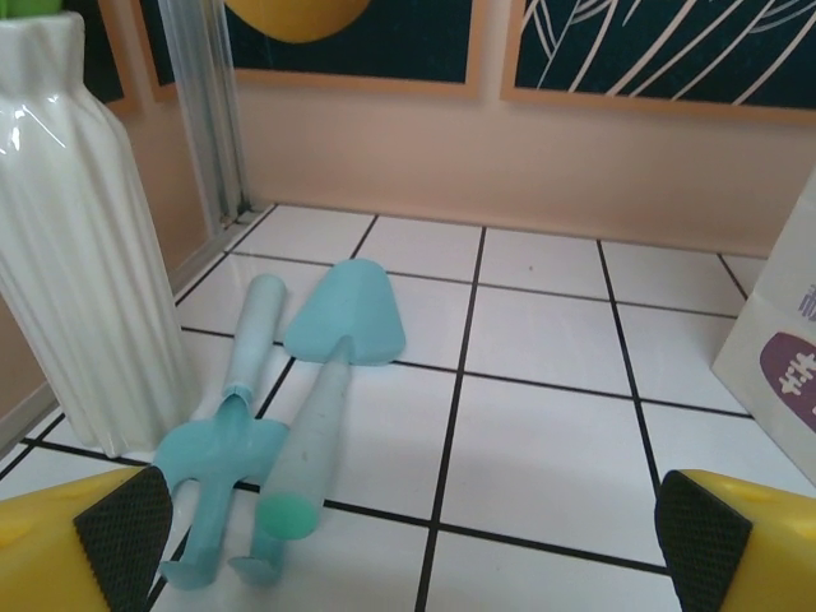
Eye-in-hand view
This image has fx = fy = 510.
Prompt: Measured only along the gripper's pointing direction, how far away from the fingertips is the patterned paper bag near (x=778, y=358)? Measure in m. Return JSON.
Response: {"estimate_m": 0.152}

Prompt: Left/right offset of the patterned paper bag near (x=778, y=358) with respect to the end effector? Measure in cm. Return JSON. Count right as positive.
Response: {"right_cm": 19.0}

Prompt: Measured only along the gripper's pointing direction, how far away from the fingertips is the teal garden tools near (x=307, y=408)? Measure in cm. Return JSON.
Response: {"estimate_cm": 13.2}

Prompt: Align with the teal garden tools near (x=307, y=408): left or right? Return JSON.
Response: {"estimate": "left"}

